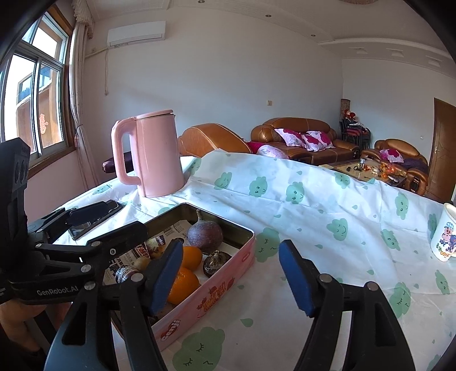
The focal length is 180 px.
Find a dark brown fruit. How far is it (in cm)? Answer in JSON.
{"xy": [205, 235], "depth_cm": 23.2}
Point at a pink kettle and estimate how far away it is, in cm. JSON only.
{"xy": [152, 133], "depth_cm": 36.9}
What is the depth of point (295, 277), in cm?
8.6
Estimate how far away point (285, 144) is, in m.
2.33
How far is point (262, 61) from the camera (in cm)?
226.5
